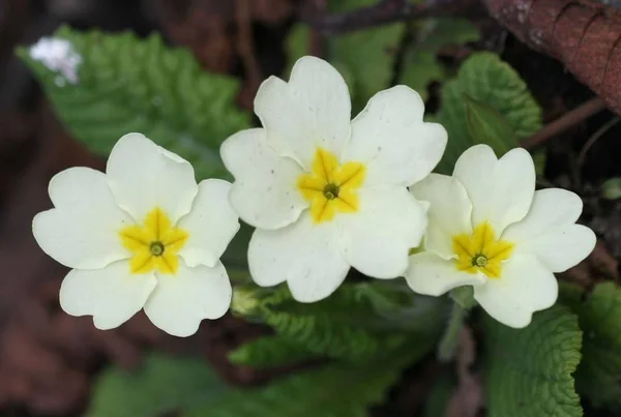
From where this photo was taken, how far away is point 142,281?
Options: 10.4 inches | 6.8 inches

6.8 inches

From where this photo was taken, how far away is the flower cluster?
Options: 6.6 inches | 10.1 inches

6.6 inches

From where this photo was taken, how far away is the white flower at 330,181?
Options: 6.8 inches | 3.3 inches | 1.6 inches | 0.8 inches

6.8 inches

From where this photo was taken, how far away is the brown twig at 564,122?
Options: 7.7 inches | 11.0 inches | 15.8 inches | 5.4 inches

7.7 inches

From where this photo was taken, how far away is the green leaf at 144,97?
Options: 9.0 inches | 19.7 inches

9.0 inches

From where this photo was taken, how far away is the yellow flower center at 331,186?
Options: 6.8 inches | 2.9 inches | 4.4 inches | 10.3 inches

6.8 inches

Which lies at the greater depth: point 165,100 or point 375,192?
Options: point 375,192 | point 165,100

point 165,100

